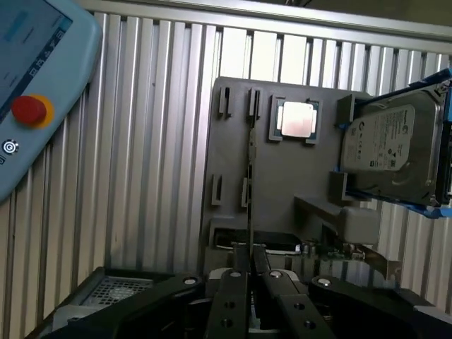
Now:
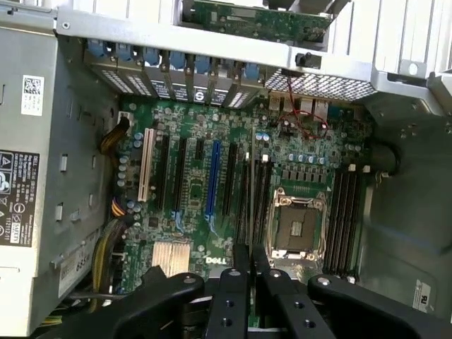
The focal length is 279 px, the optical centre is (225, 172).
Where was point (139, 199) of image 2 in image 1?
out of view
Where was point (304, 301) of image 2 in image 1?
on the gripper
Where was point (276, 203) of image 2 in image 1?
out of view
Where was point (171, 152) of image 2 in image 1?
out of view
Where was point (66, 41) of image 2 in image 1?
out of view
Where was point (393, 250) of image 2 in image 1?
out of view
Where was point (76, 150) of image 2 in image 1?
out of view
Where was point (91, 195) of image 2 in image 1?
out of view
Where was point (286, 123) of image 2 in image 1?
hidden
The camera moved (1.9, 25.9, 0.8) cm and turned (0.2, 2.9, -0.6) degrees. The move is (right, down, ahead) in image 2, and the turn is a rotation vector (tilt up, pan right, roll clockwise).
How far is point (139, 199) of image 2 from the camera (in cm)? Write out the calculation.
Match in image 1: out of view, so can't triangulate
Estimated depth ≈ 33.0 cm
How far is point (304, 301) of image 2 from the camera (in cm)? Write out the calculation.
Match in image 1: it moves with the camera, so can't triangulate
Estimated depth ≈ 8.5 cm
